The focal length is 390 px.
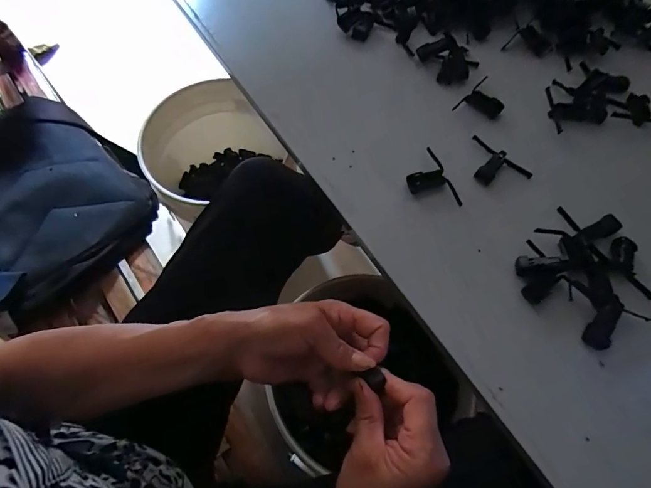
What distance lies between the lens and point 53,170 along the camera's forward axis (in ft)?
2.425

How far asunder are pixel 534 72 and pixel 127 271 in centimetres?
73.8

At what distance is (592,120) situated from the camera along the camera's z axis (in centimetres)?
50.8

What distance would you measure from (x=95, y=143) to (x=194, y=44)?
2.746 feet

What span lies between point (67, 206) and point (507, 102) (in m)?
0.743

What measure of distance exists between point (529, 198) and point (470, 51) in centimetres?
25.2

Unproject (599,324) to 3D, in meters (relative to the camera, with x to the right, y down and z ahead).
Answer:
(0.269, 0.079, 0.378)

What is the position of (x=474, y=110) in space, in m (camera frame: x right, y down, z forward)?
(0.196, -0.176, 0.508)

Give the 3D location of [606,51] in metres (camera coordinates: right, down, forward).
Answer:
(0.407, -0.280, 0.560)

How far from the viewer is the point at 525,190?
1.500ft

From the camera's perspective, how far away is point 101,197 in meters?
0.711

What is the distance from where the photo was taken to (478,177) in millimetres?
461

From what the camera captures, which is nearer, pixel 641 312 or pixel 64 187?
pixel 641 312

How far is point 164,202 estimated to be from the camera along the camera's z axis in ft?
2.380

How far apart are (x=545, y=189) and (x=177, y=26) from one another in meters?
1.350

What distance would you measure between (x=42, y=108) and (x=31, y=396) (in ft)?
2.419

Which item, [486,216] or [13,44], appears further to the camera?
[13,44]

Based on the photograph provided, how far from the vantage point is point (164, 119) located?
2.833 feet

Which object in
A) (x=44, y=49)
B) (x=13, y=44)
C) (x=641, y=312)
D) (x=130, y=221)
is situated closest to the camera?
(x=641, y=312)

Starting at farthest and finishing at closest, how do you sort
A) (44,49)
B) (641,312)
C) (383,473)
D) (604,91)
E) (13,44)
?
(44,49) → (13,44) → (604,91) → (641,312) → (383,473)

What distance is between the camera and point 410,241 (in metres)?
0.442

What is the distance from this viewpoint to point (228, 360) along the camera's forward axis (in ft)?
0.948
